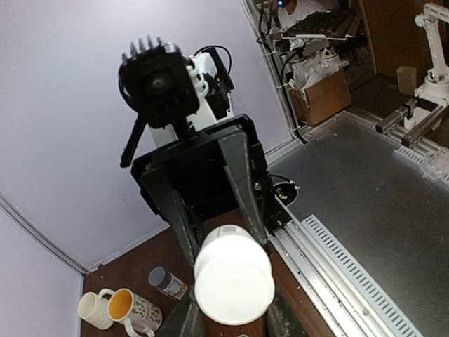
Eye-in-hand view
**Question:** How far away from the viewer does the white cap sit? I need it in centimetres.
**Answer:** 8.3

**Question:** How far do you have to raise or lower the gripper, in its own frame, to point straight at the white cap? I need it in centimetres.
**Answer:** 1.2 up

